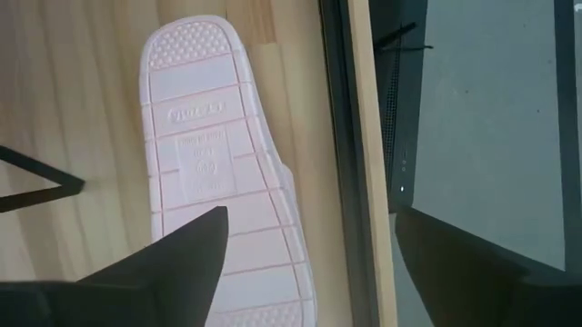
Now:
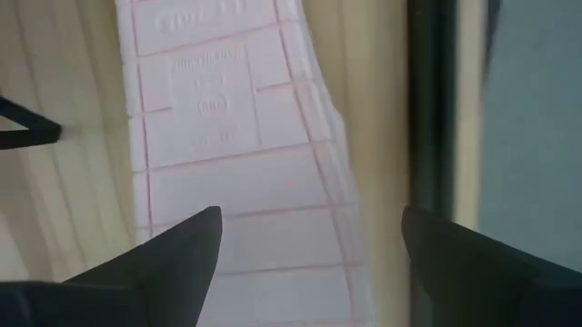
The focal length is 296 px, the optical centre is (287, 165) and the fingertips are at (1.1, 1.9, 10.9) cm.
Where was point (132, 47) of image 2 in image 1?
[152, 131]
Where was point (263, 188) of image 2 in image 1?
[238, 219]
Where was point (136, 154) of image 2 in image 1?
[155, 201]
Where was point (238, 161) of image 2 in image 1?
[221, 202]
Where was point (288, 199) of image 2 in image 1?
[255, 225]
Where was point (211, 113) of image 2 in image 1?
[204, 173]
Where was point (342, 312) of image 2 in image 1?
[291, 294]
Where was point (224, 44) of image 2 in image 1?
[212, 130]
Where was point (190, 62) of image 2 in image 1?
[190, 140]
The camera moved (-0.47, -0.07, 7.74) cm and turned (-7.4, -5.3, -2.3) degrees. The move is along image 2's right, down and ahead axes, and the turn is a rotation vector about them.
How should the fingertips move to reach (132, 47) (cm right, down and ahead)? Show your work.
Same point in image 1: (152, 131)
Lens distortion: small
Without the rotation = (152, 131) rotated by (7.4, 5.3, 2.3) degrees = (183, 89)
Shift in x = 183 - 132 = 51 px
Pixels from centre = 183 - 287 = -104 px
Depth = (focal length * move right - pixels from centre * move ahead) / shift = (296 * (-0.47) - (-104) * 7.74) / 51 = (-139.12 - (-804.96)) / 51 = 665.84 / 51 = 13.1 cm
Right of the camera: about -7.0 cm
Down from the camera: about -5.3 cm
From the fingertips = (right, down, depth) - fingertips = (-7.0, -5.3, 13.1) - (1.1, 1.9, 10.9) = (-8.1, -7.2, 2.2) cm
If I closed now, would that point be between the fingertips? no
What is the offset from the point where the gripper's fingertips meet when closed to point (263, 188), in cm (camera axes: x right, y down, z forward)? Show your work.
Same point in image 1: (238, 219)
Lens distortion: small
Without the rotation = (238, 219) rotated by (7.4, 5.3, 2.3) degrees = (265, 178)
Shift in y = 178 - 188 = -10 px
Pixels from centre = 178 - 165 = 13 px
Depth = (focal length * move down - pixels from centre * move ahead) / shift = (296 * (-0.07) - 13 * 7.74) / (-10) = (-20.72 - 100.62) / (-10) = -121.34 / (-10) = 12.1 cm
Right of the camera = (x - centre x) * depth / focal length = (263 - 287) * 12.1 / 296 = -1.0 cm
Down from the camera = (y - centre y) * depth / focal length = (188 - 165) * 12.1 / 296 = 0.9 cm
From the fingertips = (right, down, depth) - fingertips = (-1.0, 0.9, 12.1) - (1.1, 1.9, 10.9) = (-2.1, -1.0, 1.2) cm
If I closed now, would that point be between the fingertips? no
